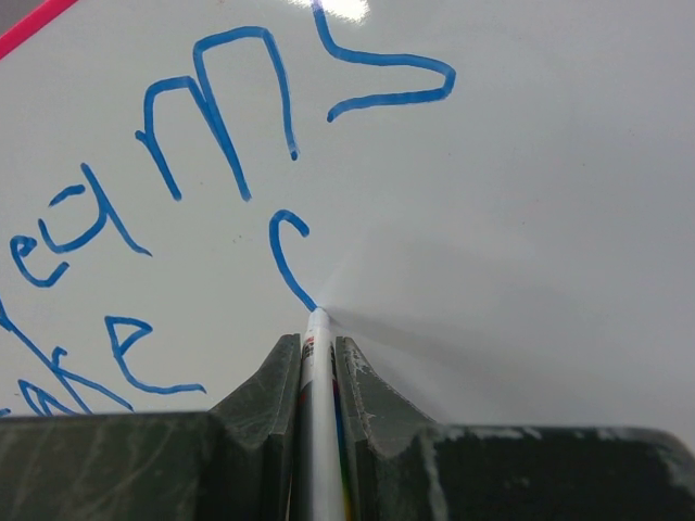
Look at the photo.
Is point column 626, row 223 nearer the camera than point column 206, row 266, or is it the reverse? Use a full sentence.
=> When point column 626, row 223 and point column 206, row 266 are compared by distance to the camera, the closer is point column 626, row 223.
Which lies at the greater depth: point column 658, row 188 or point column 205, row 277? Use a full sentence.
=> Ranking point column 658, row 188 and point column 205, row 277 by depth, the farther comes out as point column 205, row 277.
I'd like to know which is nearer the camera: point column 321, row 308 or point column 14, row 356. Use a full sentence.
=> Of point column 321, row 308 and point column 14, row 356, the lower depth value goes to point column 321, row 308.
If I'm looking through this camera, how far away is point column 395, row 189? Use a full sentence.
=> In camera coordinates, point column 395, row 189 has a depth of 16.4 cm.
